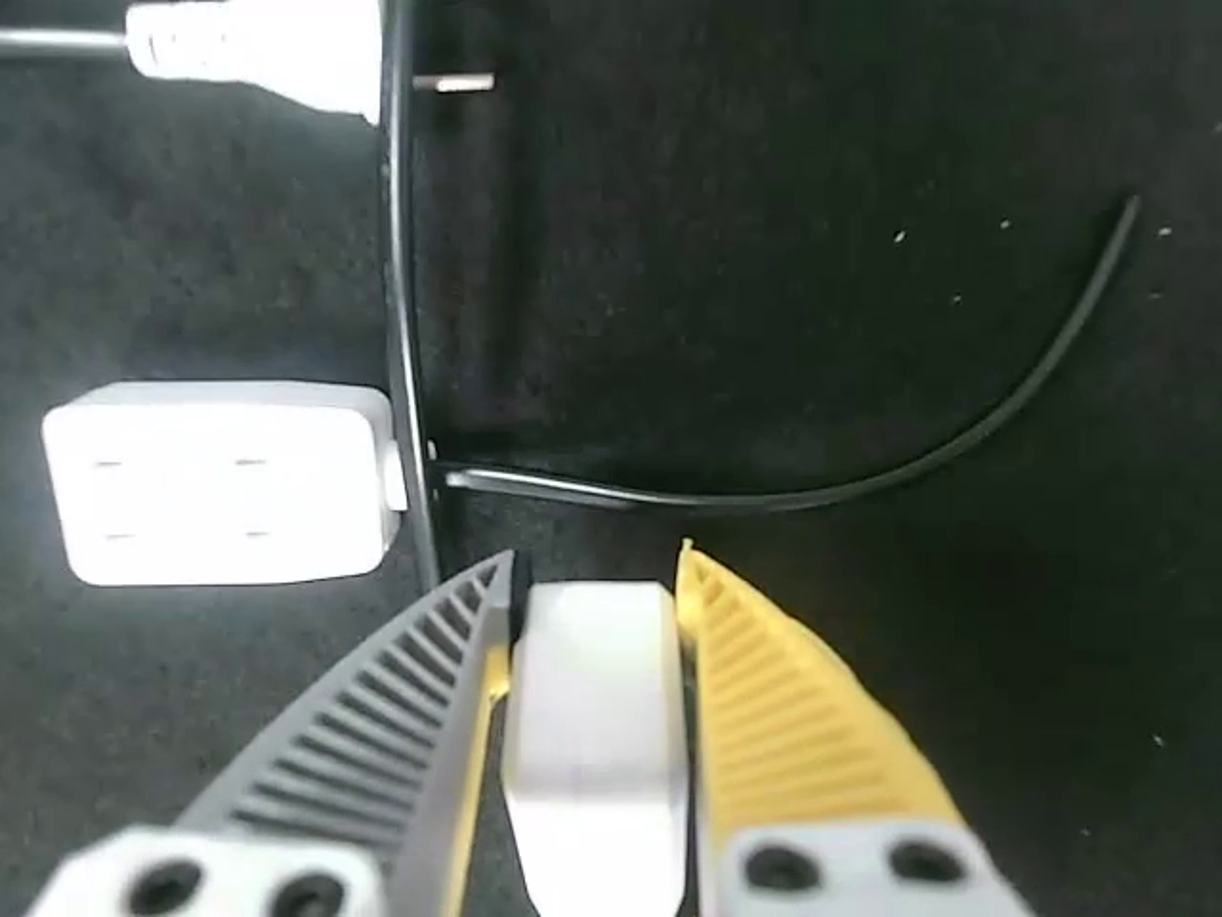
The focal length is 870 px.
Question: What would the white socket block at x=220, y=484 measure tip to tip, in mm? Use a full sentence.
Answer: Physically, the white socket block at x=220, y=484 is about 53 millimeters in length.

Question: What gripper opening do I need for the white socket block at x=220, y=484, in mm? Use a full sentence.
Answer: A gripper closing on the white socket block at x=220, y=484 needs an opening of about 32 millimeters.

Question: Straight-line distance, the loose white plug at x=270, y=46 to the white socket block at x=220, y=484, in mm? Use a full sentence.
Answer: The distance of the loose white plug at x=270, y=46 from the white socket block at x=220, y=484 is about 65 millimeters.

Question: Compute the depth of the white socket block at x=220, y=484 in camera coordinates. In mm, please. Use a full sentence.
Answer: The range from the camera to the white socket block at x=220, y=484 is 135 millimeters.

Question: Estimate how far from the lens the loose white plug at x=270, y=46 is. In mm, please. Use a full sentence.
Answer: The scene depth at the loose white plug at x=270, y=46 is 125 millimeters.

